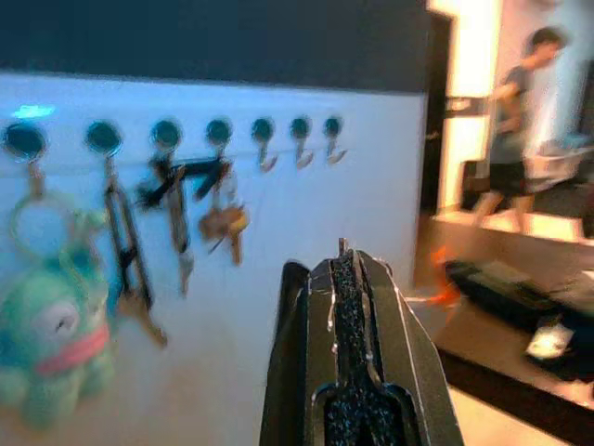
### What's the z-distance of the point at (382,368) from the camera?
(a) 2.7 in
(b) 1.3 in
a

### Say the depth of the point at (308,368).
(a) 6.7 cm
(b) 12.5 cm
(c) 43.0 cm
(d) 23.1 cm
a

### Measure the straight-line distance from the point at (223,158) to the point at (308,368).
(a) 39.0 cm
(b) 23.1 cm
b

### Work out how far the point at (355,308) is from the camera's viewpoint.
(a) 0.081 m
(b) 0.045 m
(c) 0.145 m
a

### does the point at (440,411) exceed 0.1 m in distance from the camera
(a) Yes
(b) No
b

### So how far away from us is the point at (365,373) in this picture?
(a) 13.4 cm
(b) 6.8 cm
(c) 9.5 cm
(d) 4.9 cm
b

